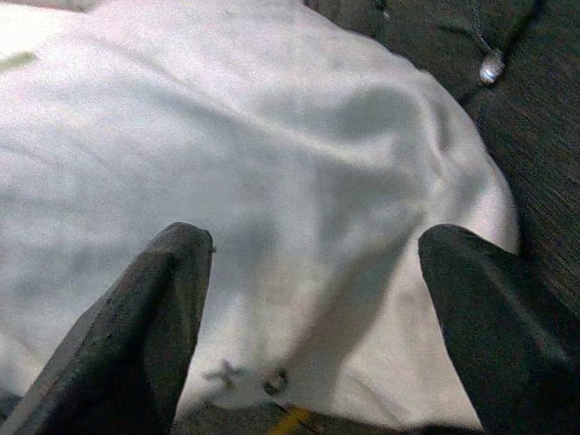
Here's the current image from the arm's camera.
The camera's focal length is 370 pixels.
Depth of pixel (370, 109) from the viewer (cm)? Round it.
15 cm

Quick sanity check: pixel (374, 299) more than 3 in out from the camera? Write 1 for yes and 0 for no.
1

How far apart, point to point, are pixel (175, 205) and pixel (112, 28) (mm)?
135 mm

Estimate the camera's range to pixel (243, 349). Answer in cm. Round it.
15 cm

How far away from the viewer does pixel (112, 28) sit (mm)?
213 mm

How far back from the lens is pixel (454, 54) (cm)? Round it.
25 cm

